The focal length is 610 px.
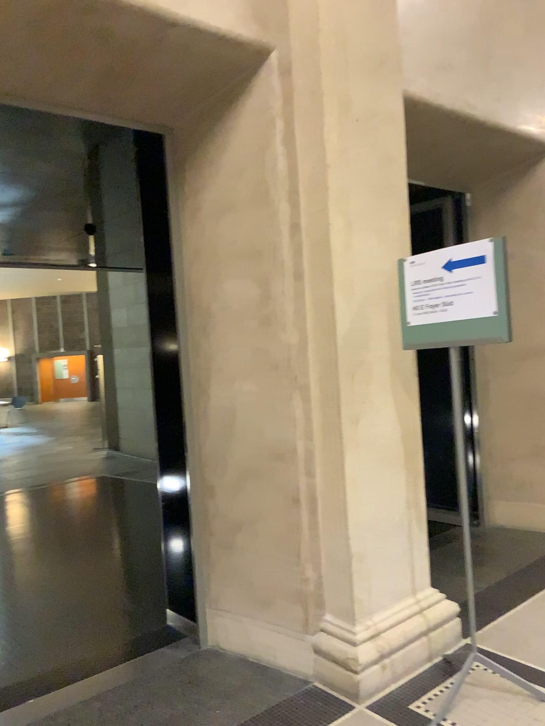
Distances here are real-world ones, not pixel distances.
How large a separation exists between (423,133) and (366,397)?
179cm

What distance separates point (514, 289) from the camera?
4.38 meters

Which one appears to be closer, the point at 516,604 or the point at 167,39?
the point at 167,39

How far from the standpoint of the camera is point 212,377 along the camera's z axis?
9.48 feet

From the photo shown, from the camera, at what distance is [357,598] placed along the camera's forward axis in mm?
2596

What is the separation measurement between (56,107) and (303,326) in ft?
4.63

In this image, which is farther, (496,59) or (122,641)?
(496,59)

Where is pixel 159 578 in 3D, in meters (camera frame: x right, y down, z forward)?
(-0.68, 1.29, 3.58)

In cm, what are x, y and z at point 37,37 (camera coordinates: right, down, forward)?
(-86, -118, 221)

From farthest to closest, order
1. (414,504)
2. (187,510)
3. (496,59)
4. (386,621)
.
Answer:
(496,59) > (187,510) > (414,504) > (386,621)

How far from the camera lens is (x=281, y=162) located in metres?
2.61

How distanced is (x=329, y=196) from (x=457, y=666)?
2.11m

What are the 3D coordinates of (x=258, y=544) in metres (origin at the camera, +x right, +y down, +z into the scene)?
(-0.07, 0.84, 2.78)

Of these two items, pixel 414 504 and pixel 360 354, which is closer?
pixel 360 354

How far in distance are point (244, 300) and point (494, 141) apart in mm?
2162

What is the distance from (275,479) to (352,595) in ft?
1.93

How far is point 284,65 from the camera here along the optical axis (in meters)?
2.61

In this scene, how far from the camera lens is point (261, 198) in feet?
8.78

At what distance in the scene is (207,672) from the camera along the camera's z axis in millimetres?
2754

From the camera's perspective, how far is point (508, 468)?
450 centimetres

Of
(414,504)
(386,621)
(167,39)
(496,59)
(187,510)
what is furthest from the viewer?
(496,59)

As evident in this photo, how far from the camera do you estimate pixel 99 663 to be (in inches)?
114

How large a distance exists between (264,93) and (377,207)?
702mm
